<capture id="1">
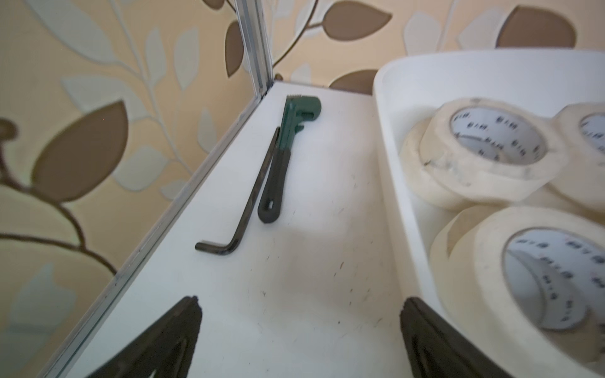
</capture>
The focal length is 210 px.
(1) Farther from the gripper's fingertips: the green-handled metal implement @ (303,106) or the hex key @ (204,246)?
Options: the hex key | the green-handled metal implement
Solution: the green-handled metal implement
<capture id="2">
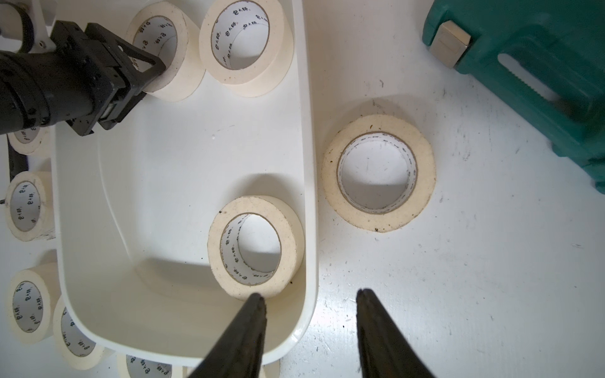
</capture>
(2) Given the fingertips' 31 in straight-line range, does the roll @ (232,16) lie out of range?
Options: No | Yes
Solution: No
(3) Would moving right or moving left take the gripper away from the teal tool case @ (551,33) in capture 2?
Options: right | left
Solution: left
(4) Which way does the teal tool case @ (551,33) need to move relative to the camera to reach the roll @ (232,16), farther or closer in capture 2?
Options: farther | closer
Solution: farther
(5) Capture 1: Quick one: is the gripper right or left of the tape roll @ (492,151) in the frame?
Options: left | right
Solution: left
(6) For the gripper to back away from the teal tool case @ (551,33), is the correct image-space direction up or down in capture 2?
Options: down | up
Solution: down
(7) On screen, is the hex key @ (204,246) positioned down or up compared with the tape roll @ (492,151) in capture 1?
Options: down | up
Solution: down
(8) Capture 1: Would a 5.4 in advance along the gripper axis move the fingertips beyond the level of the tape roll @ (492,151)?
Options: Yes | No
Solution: No
